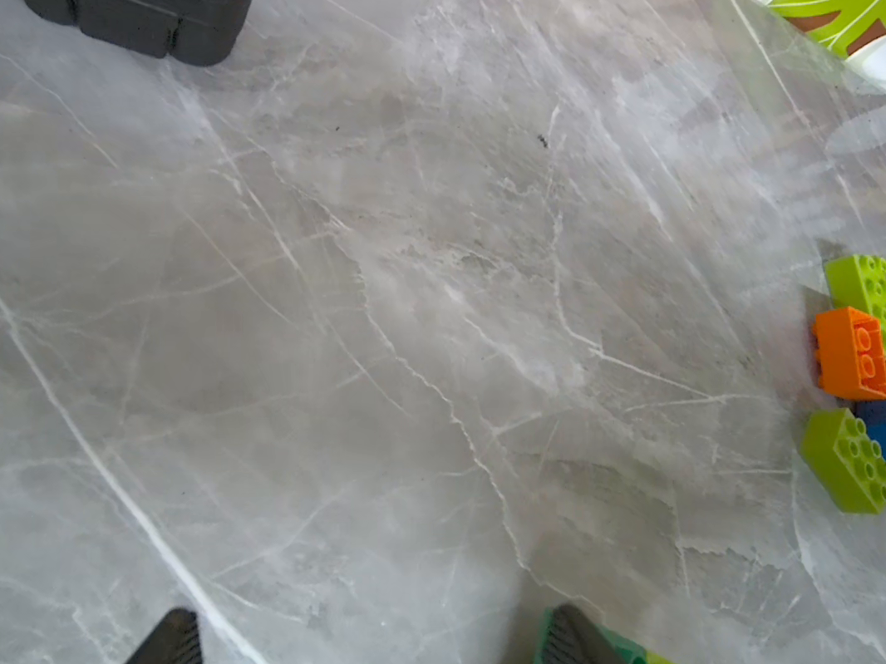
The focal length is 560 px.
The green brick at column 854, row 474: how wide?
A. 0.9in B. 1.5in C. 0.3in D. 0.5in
B
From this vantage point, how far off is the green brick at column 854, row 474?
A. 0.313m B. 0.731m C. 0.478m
A
